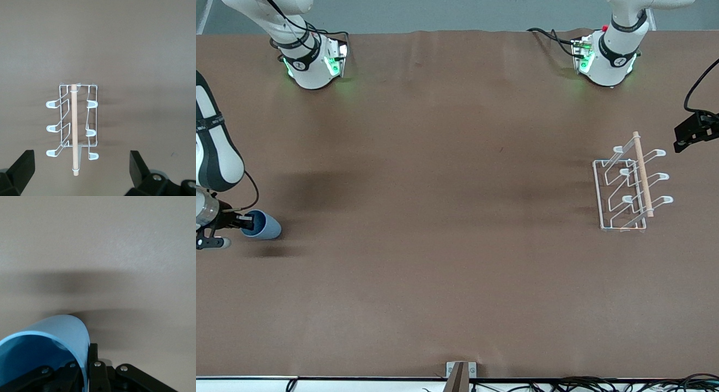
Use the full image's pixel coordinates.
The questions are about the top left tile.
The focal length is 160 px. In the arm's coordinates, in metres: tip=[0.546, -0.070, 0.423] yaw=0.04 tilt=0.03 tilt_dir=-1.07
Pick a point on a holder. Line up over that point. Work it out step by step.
Holder: at (75, 129)
Spot straight below the gripper: (88, 103)
Gap right in the image ≈ -0.033 m
Gap up in the image ≈ -0.047 m
Image right, in the arm's axes = (cos(yaw), sin(yaw)) = (cos(0.04), sin(0.04)) = (0.999, 0.040)
Image up, in the arm's axes = (-sin(yaw), cos(yaw)) = (-0.040, 0.999)
Move = gap right × image right + gap up × image up = -0.033 × (0.999, 0.040) + (-0.047) × (-0.040, 0.999) = (-0.031, -0.048) m
Target = tip + move = (0.546, -0.070) + (-0.031, -0.048) = (0.515, -0.118) m
Length of the move = √((-0.031)² + (-0.048)²) = 0.057 m
Lined up before moving (within 0.02 m)? 0.057 ≥ 0.02, so no
